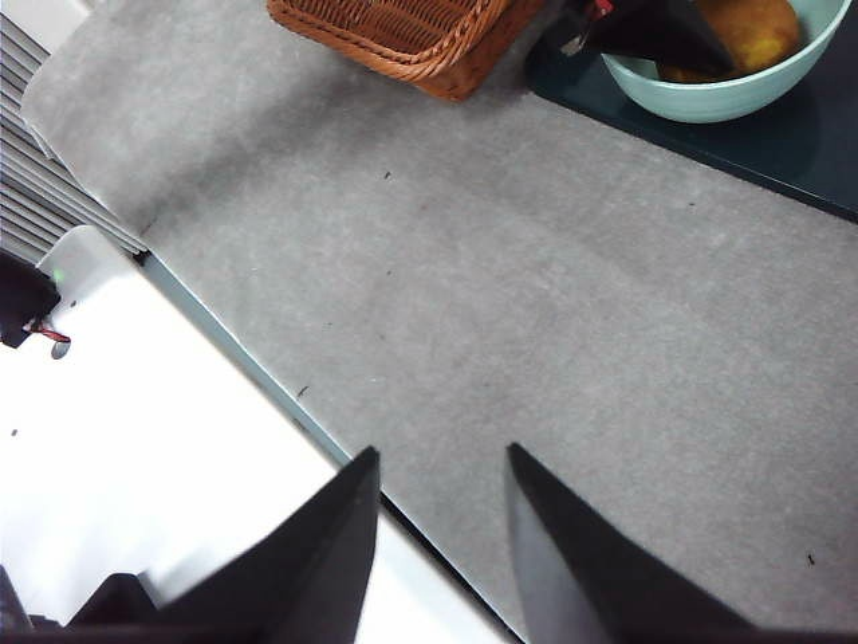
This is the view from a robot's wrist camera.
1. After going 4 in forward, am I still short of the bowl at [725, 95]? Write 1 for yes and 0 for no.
1
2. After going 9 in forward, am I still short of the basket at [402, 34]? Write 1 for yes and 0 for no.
1
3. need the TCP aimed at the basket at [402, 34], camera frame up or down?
Up.
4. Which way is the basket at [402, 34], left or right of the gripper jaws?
Left.
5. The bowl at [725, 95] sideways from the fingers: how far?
Right: 5.3 in.
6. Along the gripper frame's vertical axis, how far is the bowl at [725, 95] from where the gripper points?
Up: 2.6 in.
